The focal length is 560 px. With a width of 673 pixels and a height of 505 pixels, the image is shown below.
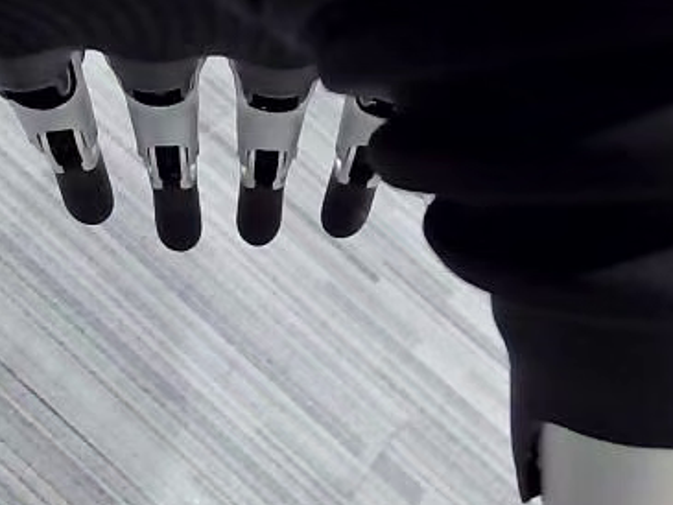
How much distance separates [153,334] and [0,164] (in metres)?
0.262

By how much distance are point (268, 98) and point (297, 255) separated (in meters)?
0.577

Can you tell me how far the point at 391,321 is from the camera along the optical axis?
2.346ft

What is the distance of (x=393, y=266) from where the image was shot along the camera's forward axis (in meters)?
0.759

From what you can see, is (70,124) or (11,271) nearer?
(70,124)

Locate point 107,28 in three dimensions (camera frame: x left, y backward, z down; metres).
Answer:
(0.032, -0.079, -0.031)

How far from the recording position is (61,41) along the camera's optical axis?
83 millimetres

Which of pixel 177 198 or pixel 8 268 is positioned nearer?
pixel 177 198

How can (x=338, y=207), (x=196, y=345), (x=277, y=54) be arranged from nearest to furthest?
1. (x=277, y=54)
2. (x=338, y=207)
3. (x=196, y=345)

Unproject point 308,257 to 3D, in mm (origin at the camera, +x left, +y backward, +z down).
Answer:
(37, -711, 7)

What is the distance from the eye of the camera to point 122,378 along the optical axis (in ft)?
1.815

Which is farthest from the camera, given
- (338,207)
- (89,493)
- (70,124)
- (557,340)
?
(89,493)

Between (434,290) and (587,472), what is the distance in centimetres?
71.0

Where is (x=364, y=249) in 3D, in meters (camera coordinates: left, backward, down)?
(-0.035, -0.752, -0.002)

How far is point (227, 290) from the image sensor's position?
2.121ft

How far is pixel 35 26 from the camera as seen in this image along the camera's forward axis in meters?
0.079

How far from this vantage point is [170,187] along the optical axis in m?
0.167

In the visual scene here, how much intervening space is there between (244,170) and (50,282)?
49.0cm

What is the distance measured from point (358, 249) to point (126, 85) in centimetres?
63.3

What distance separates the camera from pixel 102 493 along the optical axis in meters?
0.498

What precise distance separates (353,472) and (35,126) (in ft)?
1.811

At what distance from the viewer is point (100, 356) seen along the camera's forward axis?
555 mm
